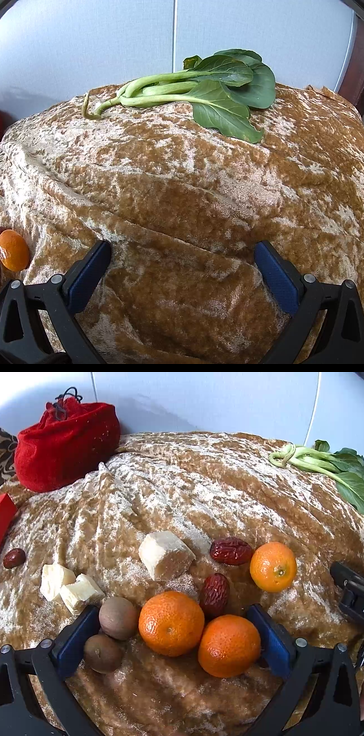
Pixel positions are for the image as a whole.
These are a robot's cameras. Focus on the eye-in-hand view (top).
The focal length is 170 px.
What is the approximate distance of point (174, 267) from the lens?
8.8 centimetres

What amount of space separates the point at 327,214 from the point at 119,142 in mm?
190

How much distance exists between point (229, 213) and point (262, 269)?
4.3 centimetres

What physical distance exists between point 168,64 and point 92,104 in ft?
0.412

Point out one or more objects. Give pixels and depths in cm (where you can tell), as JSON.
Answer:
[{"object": "fruit", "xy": [13, 250]}, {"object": "bok choy", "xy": [199, 87], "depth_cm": 15.4}]

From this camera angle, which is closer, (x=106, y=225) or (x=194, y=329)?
(x=194, y=329)

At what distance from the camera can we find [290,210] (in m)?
0.107

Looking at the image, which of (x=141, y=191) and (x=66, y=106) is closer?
(x=141, y=191)

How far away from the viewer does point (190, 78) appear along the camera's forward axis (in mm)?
182

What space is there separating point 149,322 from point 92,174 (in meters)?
0.113

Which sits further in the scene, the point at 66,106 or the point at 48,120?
the point at 66,106

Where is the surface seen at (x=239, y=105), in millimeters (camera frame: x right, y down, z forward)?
(51, -69, 137)

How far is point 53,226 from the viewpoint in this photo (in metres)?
0.102

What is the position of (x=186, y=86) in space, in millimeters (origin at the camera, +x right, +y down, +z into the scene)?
(6, -113, 181)

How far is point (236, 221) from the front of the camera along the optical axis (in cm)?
10.5

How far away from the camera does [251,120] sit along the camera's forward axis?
0.163 m

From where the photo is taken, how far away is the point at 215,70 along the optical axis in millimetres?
173

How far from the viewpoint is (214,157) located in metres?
0.132
